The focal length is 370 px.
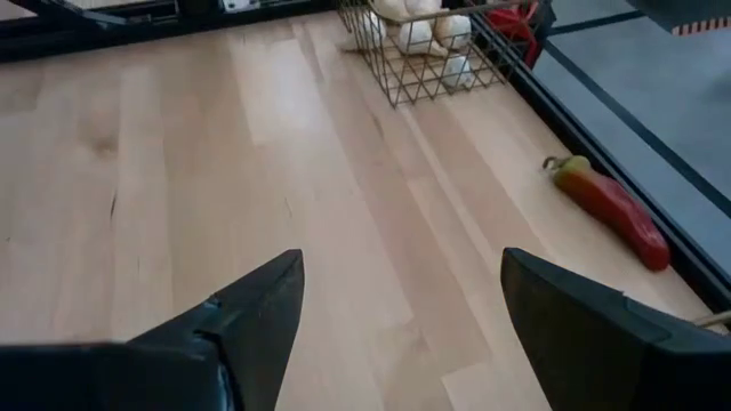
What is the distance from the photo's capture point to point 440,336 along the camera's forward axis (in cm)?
29.4

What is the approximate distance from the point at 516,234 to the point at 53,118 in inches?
20.83

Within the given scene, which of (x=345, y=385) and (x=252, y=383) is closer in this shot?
(x=252, y=383)

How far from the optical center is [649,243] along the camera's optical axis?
1.059 ft

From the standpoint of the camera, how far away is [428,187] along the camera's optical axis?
0.38 meters

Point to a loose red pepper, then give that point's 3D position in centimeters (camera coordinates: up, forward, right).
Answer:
(611,206), at (-0.1, 34.1, 22.8)

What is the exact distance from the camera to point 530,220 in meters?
0.36

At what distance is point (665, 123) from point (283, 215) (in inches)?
77.87

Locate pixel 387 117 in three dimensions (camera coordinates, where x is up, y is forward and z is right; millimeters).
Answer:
(104, 438, 27)

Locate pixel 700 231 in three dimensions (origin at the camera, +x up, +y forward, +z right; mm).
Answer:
(-95, 1346, 1226)

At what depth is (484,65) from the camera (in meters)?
0.49

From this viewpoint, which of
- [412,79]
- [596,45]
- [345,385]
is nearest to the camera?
[345,385]

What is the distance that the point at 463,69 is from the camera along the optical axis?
458 mm

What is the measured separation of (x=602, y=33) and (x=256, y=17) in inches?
89.04

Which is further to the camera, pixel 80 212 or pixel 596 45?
pixel 596 45

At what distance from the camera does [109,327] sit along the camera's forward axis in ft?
0.96

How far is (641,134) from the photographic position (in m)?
1.62

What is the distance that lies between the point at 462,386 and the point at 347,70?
15.35 inches
